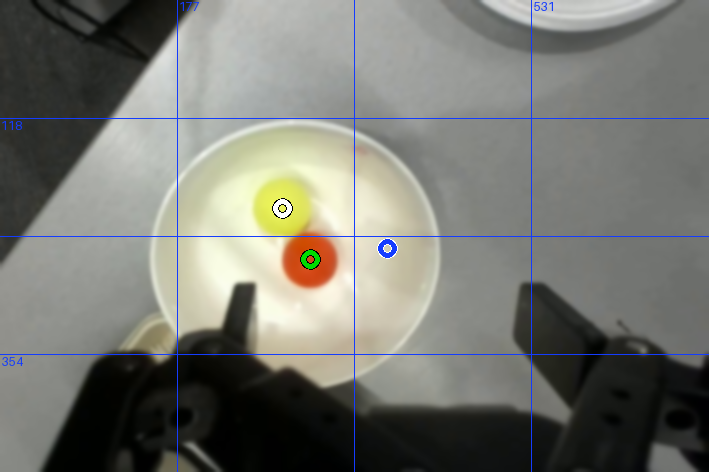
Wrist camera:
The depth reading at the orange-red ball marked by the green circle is 32.8 cm.
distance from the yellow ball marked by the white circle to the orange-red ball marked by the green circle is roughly 4.1 cm
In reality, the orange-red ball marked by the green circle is 3.8 cm wide.
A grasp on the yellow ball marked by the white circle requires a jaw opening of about 3.9 cm.
